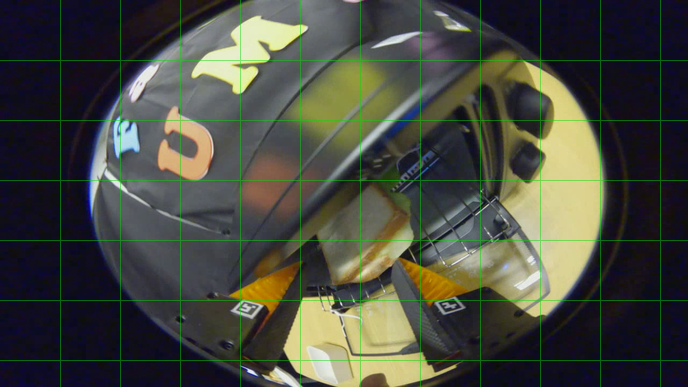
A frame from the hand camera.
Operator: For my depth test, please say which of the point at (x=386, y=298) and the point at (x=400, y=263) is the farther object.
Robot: the point at (x=386, y=298)
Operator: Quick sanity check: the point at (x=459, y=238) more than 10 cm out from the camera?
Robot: yep
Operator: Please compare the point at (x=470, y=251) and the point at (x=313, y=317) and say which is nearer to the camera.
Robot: the point at (x=470, y=251)
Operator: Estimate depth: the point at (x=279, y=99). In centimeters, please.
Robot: 39.1 cm
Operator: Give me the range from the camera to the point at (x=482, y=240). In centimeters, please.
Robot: 14.2 cm
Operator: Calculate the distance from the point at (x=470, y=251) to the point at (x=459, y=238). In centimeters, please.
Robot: 2.4 cm
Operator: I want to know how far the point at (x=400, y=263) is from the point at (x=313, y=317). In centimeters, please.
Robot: 26.9 cm
